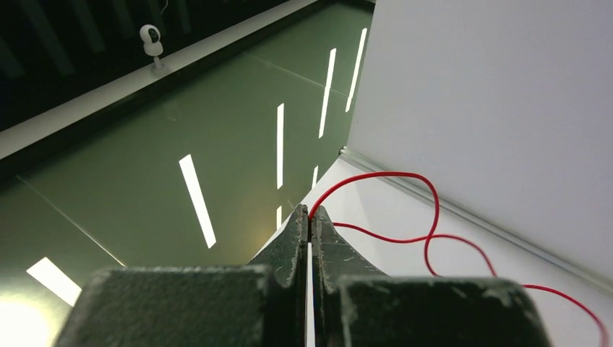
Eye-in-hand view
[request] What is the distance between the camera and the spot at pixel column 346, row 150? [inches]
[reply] Around 41.3 inches.
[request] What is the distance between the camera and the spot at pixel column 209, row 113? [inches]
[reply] Around 57.2 inches.
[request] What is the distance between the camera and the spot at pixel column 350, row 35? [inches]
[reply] Around 86.4 inches.
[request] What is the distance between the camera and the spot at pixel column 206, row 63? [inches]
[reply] Around 65.7 inches.
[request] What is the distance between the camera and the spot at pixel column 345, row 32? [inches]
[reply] Around 87.4 inches.
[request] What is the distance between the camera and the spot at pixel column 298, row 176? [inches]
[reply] Around 49.8 inches.
